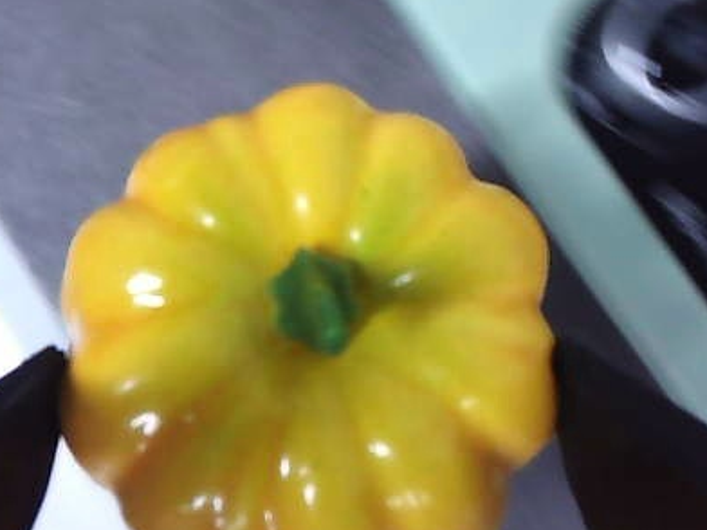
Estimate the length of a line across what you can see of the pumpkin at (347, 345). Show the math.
Actual size ≈ 6.3 cm
Opposite edges: (73, 345), (550, 345)
Apparent size = 550 - 73 = 477 px
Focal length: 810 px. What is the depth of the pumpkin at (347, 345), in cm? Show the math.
Distance = focal length × actual size / apparent size = 810 × 6.3 / 477 = 10.7 cm
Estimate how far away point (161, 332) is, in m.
0.103
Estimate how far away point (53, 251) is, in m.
0.272
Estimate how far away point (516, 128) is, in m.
0.199
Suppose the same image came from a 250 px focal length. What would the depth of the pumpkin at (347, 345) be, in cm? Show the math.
Distance = focal length × actual size / apparent size = 250 × 6.3 / 477 = 3.3 cm
